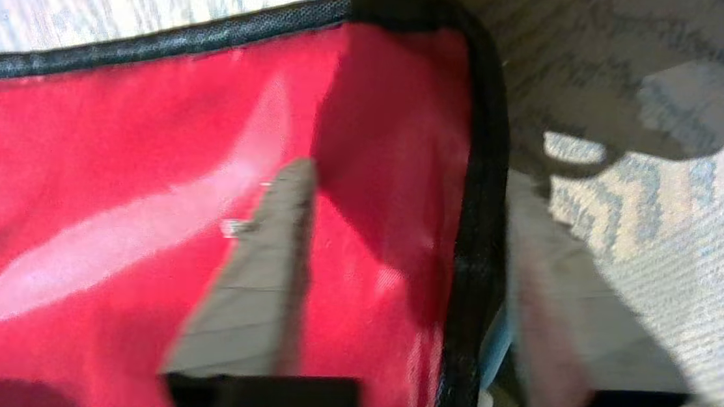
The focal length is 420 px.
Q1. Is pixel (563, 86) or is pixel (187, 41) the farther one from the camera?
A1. pixel (187, 41)

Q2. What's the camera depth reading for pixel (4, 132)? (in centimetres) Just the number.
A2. 21.1

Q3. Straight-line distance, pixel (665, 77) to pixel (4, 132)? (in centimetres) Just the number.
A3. 28.2

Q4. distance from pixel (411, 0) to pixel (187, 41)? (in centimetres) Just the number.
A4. 8.8

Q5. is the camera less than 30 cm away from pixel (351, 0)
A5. Yes

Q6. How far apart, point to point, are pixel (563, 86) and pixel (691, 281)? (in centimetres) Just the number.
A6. 10.7

